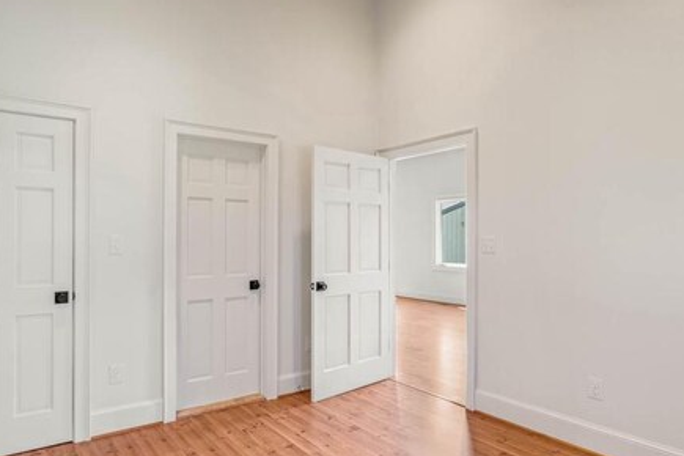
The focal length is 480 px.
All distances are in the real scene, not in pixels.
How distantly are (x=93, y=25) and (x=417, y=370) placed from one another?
3964mm

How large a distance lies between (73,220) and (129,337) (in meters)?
0.87

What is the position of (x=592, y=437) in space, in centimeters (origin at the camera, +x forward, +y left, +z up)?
(295, -153, -129)

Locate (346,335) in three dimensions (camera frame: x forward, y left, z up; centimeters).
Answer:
(406, -4, -92)

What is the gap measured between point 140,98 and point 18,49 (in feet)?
2.43

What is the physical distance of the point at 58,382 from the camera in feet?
9.88

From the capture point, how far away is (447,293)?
9261 mm

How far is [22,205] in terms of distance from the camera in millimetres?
2921

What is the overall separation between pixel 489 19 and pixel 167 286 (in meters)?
3.06

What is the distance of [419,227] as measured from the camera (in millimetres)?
9876

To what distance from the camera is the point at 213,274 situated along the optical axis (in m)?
3.71

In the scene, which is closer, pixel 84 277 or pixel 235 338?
pixel 84 277

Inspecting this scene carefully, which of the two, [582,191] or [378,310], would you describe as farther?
[378,310]

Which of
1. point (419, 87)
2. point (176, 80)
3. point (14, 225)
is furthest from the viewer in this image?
point (419, 87)

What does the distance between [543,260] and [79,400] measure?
3196mm

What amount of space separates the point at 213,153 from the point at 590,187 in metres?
2.67

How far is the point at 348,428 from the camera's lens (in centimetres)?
328

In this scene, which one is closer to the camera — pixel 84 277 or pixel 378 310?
pixel 84 277

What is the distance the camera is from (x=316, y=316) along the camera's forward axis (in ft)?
12.5

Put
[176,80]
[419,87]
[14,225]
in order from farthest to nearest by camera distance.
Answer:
[419,87] > [176,80] > [14,225]

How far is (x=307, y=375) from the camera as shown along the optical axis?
4.12 metres

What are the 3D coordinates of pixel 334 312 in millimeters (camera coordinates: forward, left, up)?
(3960, 69, -699)

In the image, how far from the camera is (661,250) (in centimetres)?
272
